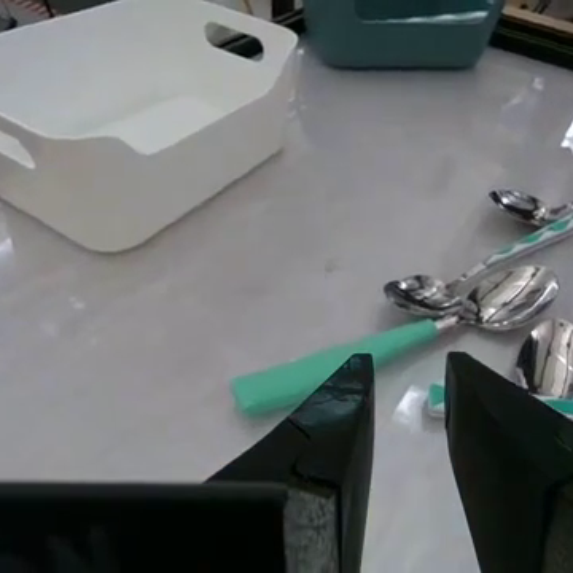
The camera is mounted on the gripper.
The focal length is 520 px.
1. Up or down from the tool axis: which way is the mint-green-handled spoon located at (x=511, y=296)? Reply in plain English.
For pointing at the mint-green-handled spoon located at (x=511, y=296), the required vertical shift in the end effector's frame is down.
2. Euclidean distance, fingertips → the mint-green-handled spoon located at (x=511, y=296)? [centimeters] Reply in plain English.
The mint-green-handled spoon located at (x=511, y=296) is located 19.8cm from the end effector's fingertips.
